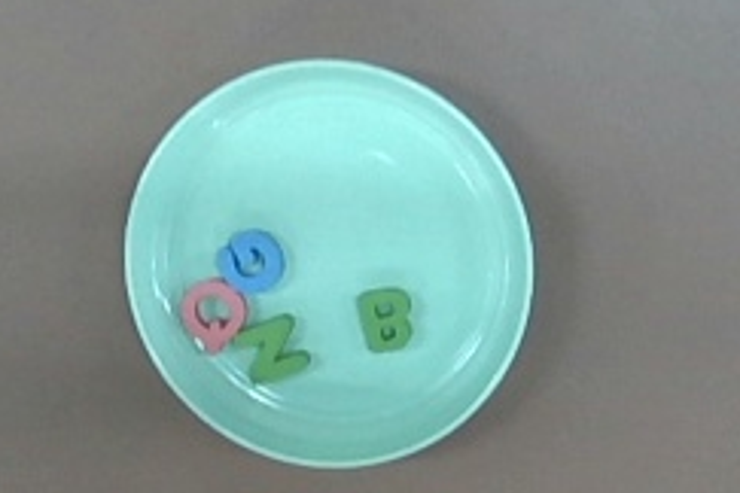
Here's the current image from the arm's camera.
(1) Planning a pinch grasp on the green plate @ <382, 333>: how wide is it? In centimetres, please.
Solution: 19.8 cm
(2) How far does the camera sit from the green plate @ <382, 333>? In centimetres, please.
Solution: 59.1 cm
